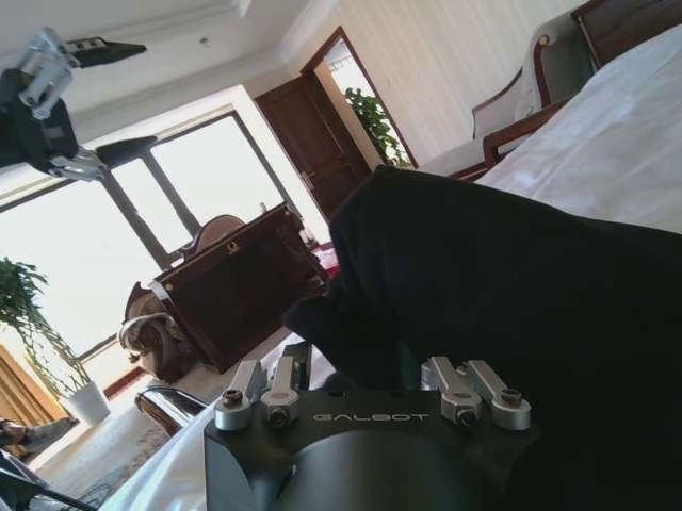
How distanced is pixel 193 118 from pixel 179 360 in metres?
2.804

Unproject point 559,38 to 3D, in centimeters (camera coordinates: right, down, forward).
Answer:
(136.6, -135.4, 252.8)

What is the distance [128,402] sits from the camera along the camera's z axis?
141.19 inches

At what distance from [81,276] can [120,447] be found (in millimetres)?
2070

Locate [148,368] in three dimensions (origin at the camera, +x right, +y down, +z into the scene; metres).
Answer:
(-1.554, 0.905, 3.448)

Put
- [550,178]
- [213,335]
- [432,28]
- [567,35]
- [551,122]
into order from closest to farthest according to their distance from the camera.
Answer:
[550,178]
[551,122]
[567,35]
[213,335]
[432,28]

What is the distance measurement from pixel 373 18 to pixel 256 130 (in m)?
1.824

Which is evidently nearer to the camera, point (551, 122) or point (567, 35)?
point (551, 122)

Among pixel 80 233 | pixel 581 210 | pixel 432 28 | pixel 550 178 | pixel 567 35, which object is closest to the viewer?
pixel 581 210

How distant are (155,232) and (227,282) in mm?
1656

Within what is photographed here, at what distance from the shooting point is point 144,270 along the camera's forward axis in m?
4.381

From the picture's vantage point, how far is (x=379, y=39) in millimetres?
4129

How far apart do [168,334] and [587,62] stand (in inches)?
147.11

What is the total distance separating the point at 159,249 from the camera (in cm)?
443.5

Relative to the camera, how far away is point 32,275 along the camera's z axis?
145.60 inches

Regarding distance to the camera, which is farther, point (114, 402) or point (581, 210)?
point (114, 402)

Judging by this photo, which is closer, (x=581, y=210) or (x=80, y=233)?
(x=581, y=210)

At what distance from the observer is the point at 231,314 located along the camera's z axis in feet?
10.801

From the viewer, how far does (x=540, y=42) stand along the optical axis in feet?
8.241

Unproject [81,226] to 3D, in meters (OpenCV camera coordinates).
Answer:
(-2.537, -0.337, 4.133)

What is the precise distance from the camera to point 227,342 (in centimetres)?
323.1

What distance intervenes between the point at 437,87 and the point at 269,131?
1.946 m

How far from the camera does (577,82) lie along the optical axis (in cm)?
281.2
